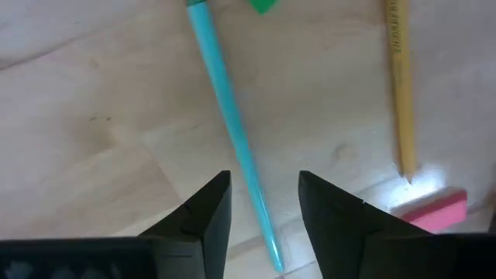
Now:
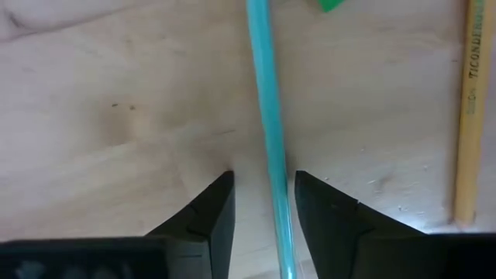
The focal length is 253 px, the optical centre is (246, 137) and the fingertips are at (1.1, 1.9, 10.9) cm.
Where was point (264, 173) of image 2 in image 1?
[234, 160]
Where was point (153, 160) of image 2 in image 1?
[135, 160]
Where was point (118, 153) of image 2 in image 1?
[103, 159]
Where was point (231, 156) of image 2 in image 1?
[201, 147]
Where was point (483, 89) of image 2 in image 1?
[407, 62]
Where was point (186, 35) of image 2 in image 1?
[144, 49]
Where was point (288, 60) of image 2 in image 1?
[237, 59]
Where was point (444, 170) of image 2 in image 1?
[389, 132]
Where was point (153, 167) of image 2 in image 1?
[135, 167]
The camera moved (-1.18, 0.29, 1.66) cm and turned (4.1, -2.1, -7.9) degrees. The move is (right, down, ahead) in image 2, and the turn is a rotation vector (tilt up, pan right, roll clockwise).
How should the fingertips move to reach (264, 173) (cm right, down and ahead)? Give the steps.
Same point in image 1: (234, 160)
Lens distortion: small
Corrected for the turn = (234, 160) rotated by (-4.1, 2.1, 7.9) degrees = (239, 177)
Disparity in x = 239 − 264 = -25 px
Pixels from centre = 239 − 246 = -7 px
Depth = (focal length × move right − pixels from centre × move ahead) ÷ disparity = (253 × (-1.18) − (-7) × 1.66) ÷ (-25) = (-298.54 − (-11.62)) ÷ (-25) = -286.92 ÷ (-25) = 11.5 cm
Right of the camera = (x − centre x) × depth ÷ focal length = (264 − 246) × 11.5 ÷ 253 = 0.8 cm
Down from the camera = (y − centre y) × depth ÷ focal length = (173 − 137) × 11.5 ÷ 253 = 1.6 cm
From the fingertips = (right, down, depth) − fingertips = (0.8, 1.6, 11.5) − (1.1, 1.9, 10.9) = (-0.3, -0.3, 0.6) cm
Would closing now pinch that exact spot? maybe
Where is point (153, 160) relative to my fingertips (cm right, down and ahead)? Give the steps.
Same point in image 1: (135, 160)
Lens distortion: small, but the point shifts too little to triangulate reliably
Estimated depth ≈ 10.4 cm
Right of the camera = (x − centre x) × depth ÷ focal length = (153 − 246) × 10.4 ÷ 253 = -3.8 cm
Down from the camera = (y − centre y) × depth ÷ focal length = (160 − 137) × 10.4 ÷ 253 = 0.9 cm
From the fingertips = (right, down, depth) − fingertips = (-3.8, 0.9, 10.4) − (1.1, 1.9, 10.9) = (-4.9, -1.0, -0.5) cm
Would closing now pinch that exact spot? maybe
